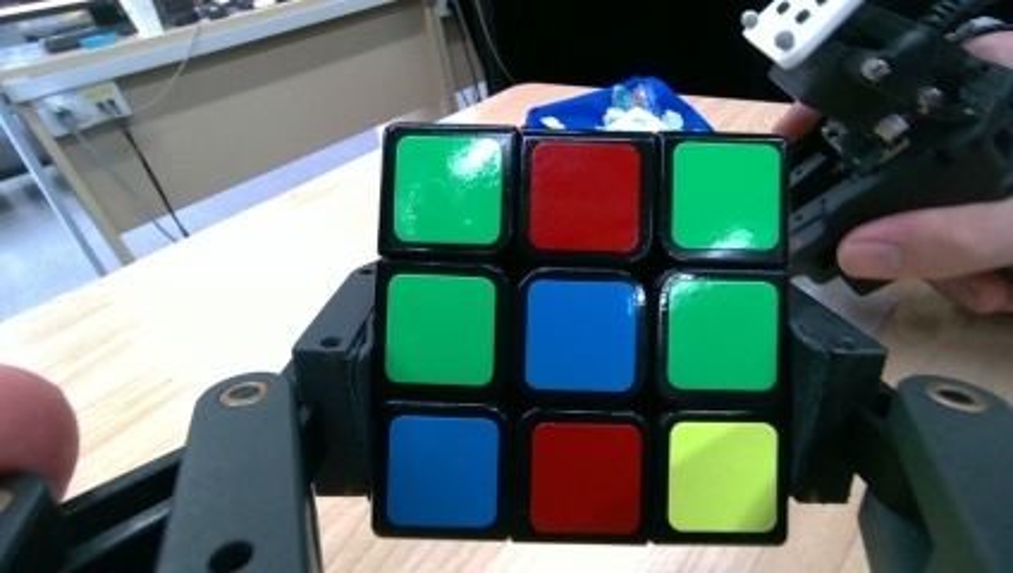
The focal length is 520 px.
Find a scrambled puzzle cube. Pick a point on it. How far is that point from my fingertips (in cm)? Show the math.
Where the fingertips would meet: at (552, 295), depth: about 11.2 cm
Scrambled puzzle cube: at (581, 416), depth: about 7.1 cm
Forward = object depth - fingertip depth = 7.1 - 11.2 = -4.1 cm
Right of the fingertips: about 0.1 cm
Down from the fingertips: about 1.6 cm
Distance = sqrt(forward^2 + right^2 + down^2) = sqrt((-4.1)^2 + 0.1^2 + 1.6^2) = 4.4 cm
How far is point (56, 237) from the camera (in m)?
2.258
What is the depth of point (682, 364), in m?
0.072
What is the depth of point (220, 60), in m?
1.363
